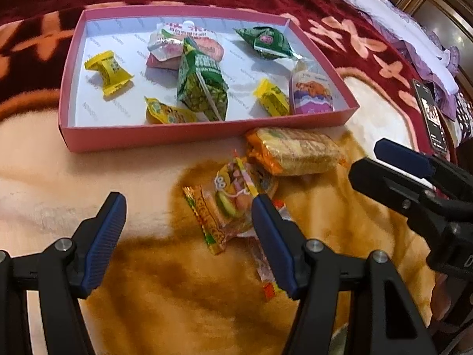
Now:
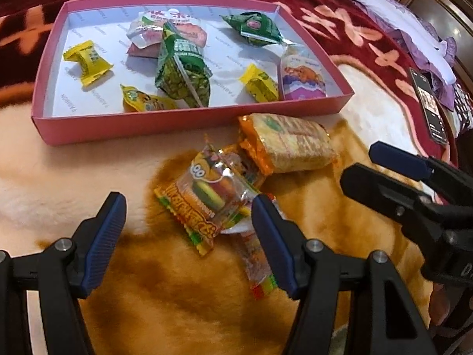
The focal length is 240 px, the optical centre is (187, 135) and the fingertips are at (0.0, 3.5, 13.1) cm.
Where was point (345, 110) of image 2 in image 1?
[350, 122]
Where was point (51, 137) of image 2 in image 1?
[77, 146]
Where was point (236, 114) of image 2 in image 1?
[252, 127]
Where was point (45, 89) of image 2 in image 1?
[68, 97]
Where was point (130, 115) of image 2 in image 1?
[156, 127]
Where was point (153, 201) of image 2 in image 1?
[176, 207]
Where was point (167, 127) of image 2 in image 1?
[188, 138]
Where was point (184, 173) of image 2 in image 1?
[205, 182]
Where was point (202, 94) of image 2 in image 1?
[220, 107]
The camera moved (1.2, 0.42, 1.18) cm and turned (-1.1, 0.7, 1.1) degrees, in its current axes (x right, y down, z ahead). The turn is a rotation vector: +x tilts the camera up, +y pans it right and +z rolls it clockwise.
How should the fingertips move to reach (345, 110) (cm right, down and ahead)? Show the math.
Match in image 1: (350, 122)
Lens distortion: too large to triangulate
Depth: about 22.3 cm
Right of the camera: about 17.5 cm
Down from the camera: about -2.7 cm
From the fingertips = (right, down, depth) - fingertips = (17.5, -2.7, 22.3) - (0.0, 3.5, 13.1) = (17.5, -6.2, 9.2) cm
Is that point where the fingertips would close? no
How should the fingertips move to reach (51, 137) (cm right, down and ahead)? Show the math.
Match in image 1: (77, 146)
Lens distortion: too large to triangulate
Depth: about 14.4 cm
Right of the camera: about -9.2 cm
Down from the camera: about 0.2 cm
From the fingertips = (right, down, depth) - fingertips = (-9.2, 0.2, 14.4) - (0.0, 3.5, 13.1) = (-9.2, -3.3, 1.3) cm
Is that point where the fingertips would close? no
